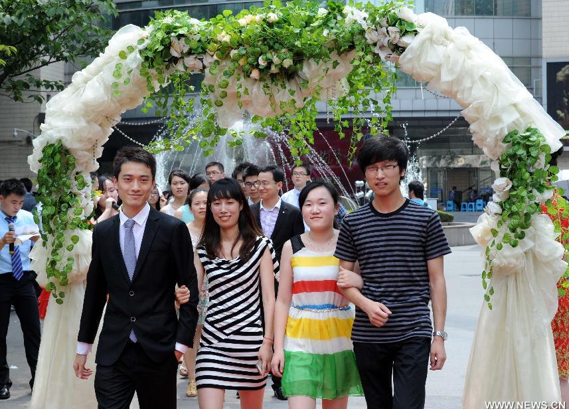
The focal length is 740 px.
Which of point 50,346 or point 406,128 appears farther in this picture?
point 406,128

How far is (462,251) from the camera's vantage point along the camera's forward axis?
68.5ft

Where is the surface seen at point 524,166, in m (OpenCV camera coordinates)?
(1.42, -0.22, 4.36)

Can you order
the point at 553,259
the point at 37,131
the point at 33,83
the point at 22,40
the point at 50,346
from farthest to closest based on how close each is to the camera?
the point at 37,131 > the point at 33,83 > the point at 22,40 > the point at 50,346 > the point at 553,259

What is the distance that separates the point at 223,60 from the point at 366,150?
133 centimetres

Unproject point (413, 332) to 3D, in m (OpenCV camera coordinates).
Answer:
(0.71, 0.71, 4.06)

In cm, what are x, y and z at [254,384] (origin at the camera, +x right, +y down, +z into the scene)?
(-18, 111, 453)

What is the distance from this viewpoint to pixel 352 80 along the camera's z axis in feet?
17.7

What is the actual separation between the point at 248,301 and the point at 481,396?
1.53 m

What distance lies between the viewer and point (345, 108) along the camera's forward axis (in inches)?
225

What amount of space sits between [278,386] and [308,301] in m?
2.34

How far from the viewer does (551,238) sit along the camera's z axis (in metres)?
4.45

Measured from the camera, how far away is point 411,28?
4.68 metres

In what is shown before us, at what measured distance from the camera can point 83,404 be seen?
5120mm

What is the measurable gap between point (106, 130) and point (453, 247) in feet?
59.3

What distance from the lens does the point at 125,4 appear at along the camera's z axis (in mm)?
35224

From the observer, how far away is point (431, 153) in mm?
36972

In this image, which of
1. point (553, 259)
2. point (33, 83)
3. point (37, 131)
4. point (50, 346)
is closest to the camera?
point (553, 259)

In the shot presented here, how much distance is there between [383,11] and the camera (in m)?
4.75

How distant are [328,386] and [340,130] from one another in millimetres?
2236

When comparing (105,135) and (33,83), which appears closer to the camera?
(105,135)

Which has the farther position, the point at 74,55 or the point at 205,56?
the point at 74,55

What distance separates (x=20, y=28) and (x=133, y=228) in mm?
7990
